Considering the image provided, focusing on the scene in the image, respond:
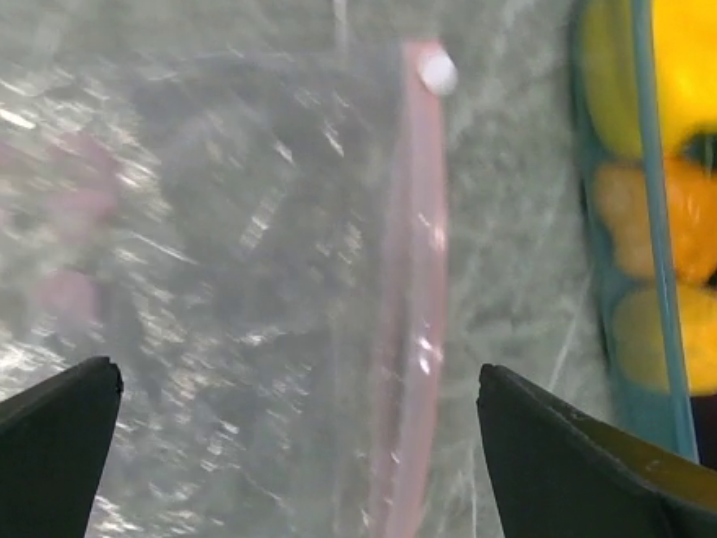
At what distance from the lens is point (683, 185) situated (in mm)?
343

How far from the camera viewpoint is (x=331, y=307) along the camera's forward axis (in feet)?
0.975

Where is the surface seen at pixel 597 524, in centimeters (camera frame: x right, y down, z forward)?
(3.2, 3.5, 8.6)

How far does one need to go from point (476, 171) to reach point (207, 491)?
20.0 centimetres

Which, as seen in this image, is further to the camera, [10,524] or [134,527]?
[134,527]

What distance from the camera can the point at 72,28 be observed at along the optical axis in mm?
244

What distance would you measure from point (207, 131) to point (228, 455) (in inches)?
5.61

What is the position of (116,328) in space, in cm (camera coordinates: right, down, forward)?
(-10.0, 2.5, 25.8)

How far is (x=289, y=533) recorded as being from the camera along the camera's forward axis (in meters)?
0.295

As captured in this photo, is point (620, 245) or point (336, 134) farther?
point (620, 245)

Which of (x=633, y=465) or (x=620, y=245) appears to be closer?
(x=633, y=465)

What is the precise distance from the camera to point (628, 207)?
0.333 metres

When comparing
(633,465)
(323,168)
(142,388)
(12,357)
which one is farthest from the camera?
(323,168)

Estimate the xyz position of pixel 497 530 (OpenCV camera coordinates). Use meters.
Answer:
(0.076, 0.144, 0.347)

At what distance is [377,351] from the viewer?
309 millimetres

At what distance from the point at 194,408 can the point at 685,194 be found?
0.887ft

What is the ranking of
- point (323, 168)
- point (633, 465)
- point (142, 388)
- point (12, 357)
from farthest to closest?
point (323, 168), point (142, 388), point (12, 357), point (633, 465)

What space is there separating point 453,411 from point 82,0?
0.251 m

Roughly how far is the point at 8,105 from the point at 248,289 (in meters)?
0.119

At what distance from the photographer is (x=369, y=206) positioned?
30.2 cm

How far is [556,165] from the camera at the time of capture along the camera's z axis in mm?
345

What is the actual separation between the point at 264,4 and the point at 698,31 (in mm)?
191

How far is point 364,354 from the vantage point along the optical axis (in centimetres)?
30.6
